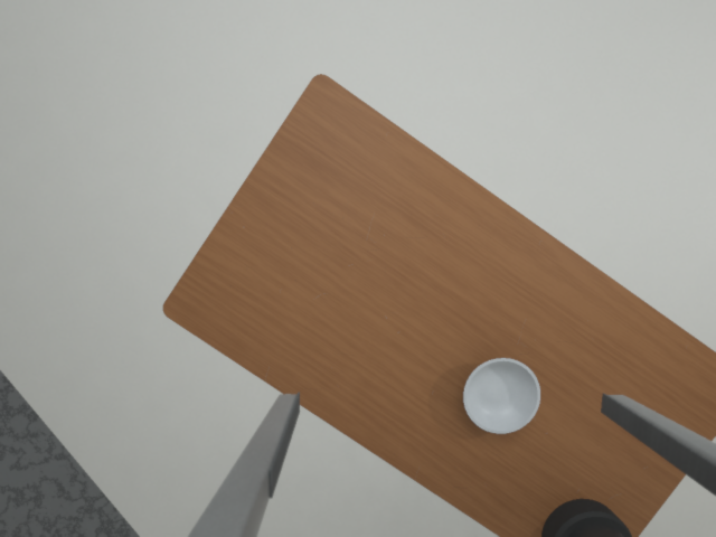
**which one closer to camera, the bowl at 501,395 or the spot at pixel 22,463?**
the bowl at 501,395

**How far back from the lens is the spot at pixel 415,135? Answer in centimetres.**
32.1 centimetres

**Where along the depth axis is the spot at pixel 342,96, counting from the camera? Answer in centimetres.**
31.7 centimetres

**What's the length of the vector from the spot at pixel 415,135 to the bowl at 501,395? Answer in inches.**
11.5 inches

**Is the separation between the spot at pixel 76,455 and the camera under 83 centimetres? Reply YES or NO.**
YES

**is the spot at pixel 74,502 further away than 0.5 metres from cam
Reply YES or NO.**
YES

